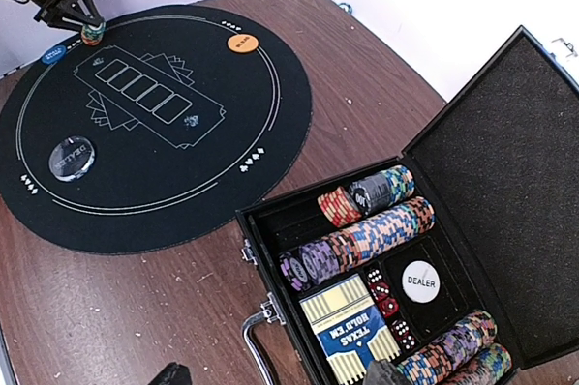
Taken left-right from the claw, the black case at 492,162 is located 22 cm right.
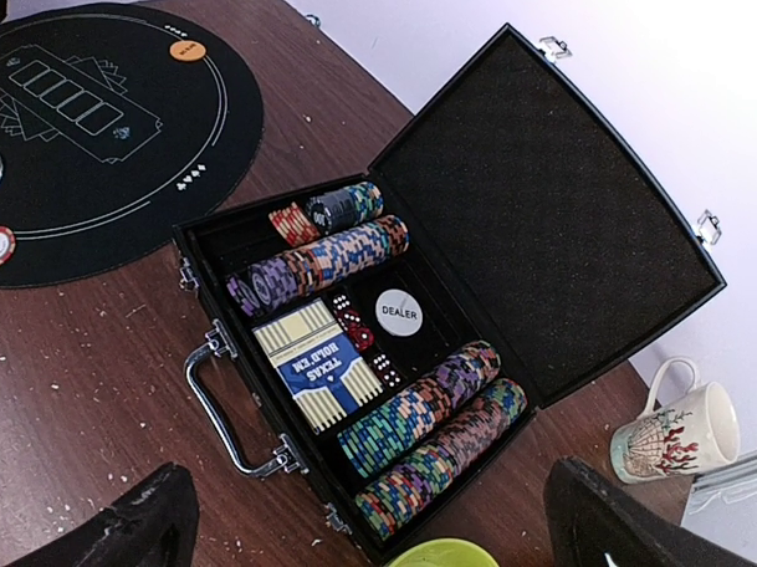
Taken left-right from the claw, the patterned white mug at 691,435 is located 32 cm right.
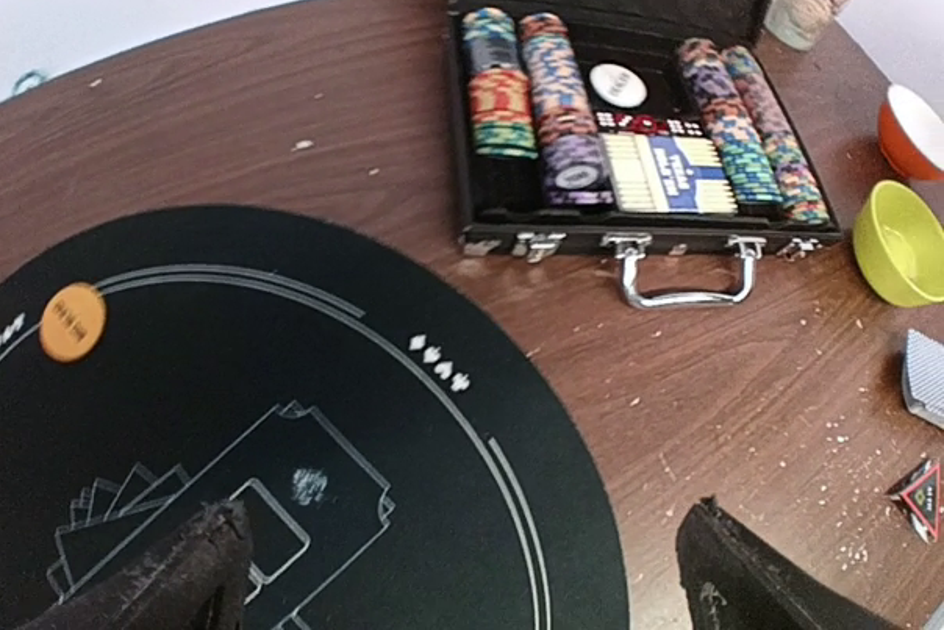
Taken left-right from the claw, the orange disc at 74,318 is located 24 cm left.
